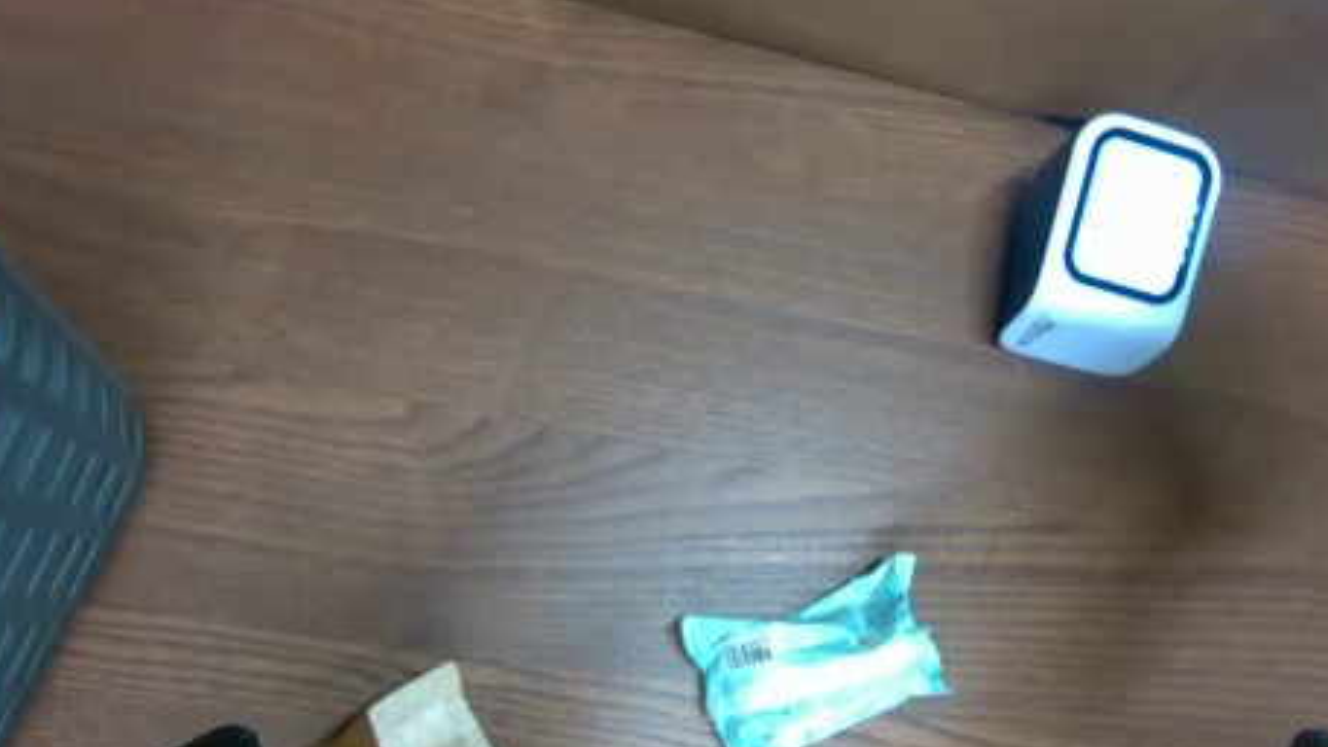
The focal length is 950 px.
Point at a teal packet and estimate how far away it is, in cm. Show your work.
Pixel: (815, 669)
Opposite edges: (703, 701), (930, 635)
Span in the image = sqrt((930 - 703)^2 + (701 - 635)^2) = 236 px
True span ≈ 12.5 cm
Distance = focal length * true span / span in the image = 950 * 12.5 / 236 = 50.3 cm
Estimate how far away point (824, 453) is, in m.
0.528
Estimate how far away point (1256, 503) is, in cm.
58.1
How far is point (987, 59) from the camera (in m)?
0.562
